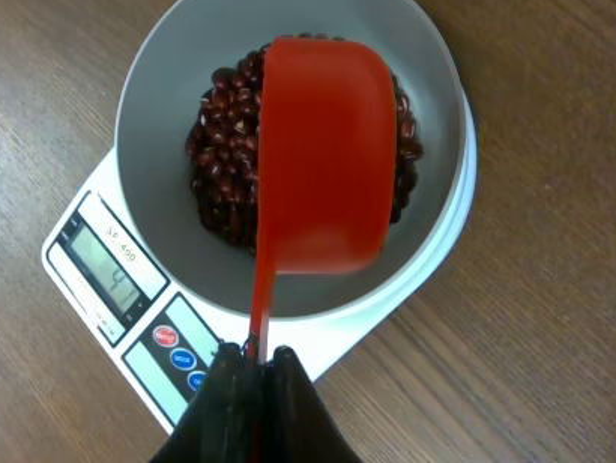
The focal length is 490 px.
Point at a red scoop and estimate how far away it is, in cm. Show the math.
Location: (326, 116)
Edge pixels: (259, 198), (391, 205)
Size in the image = √((391 - 259)² + (205 - 198)²) = 132 px
True size ≈ 2.7 cm
Depth = focal length × true size / size in the image = 490 × 2.7 / 132 = 10.0 cm
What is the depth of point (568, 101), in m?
0.208
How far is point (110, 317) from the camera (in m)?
0.260
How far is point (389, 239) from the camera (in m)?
0.182
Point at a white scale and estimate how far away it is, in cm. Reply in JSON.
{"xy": [157, 328], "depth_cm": 24.8}
